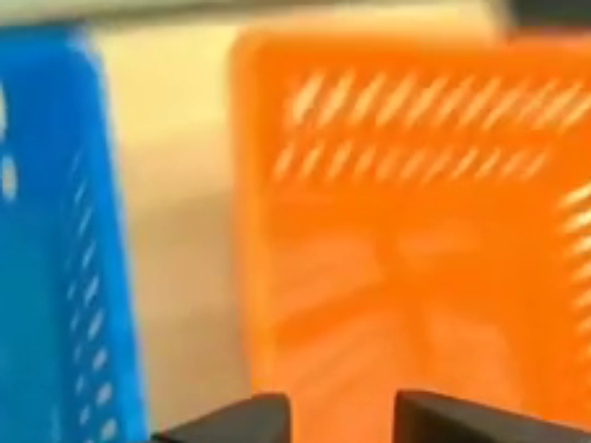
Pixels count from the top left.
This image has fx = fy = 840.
depth from camera for pixel (421, 286) Roughly 10.4 inches from the viewpoint.
Determine whether the orange basket at (511, 260) is positioned at a distance of less than 6 inches from the camera. nope
what depth is pixel (426, 14) at Approximately 12.9 inches.
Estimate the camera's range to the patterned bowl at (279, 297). I'd need a view that shows the patterned bowl, and this one doesn't.
